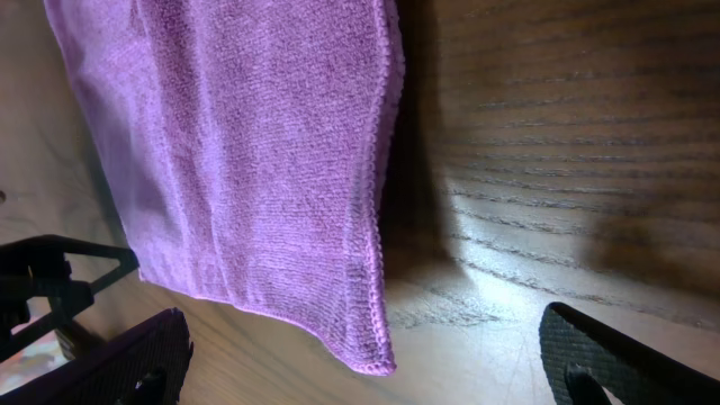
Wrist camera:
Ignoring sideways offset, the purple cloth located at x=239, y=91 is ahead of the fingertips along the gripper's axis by 9.8 centimetres.
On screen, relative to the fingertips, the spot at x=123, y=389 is lower.
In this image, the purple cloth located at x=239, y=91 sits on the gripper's left.
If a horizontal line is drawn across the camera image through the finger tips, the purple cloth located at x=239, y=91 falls above it.
